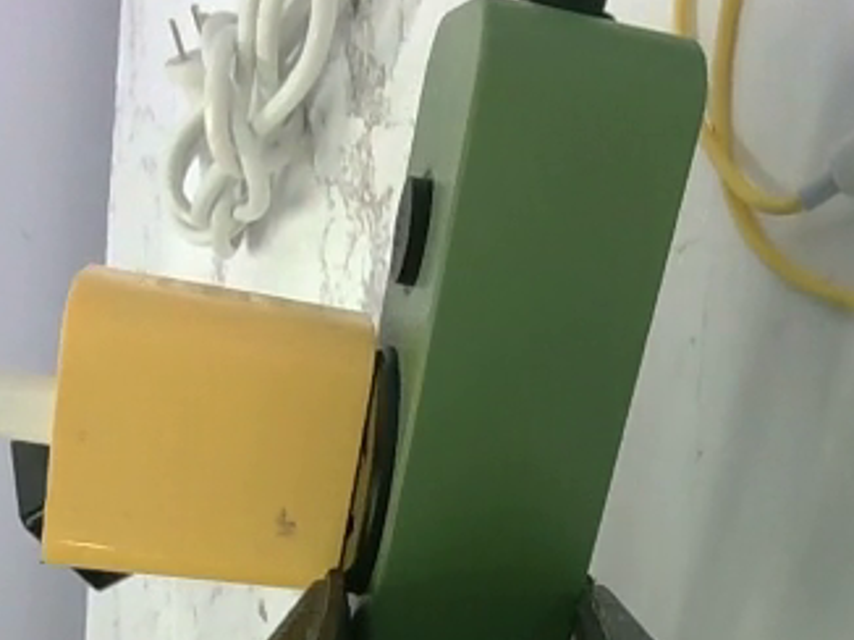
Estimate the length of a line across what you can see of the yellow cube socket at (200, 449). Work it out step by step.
True span ≈ 4.3 cm
Opposite edges: (181, 576), (226, 291)
Apparent span = √((226 - 181)² + (576 - 291)²) = 289 px
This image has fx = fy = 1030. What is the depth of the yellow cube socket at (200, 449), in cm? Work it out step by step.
Distance from the camera = focal length × true span / apparent span = 1030 × 4.3 / 289 = 15.3 cm
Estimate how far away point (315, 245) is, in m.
0.371
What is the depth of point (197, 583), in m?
0.479
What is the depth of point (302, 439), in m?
0.153
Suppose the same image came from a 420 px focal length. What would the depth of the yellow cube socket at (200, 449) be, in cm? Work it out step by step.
Distance from the camera = focal length × true span / apparent span = 420 × 4.3 / 289 = 6.2 cm
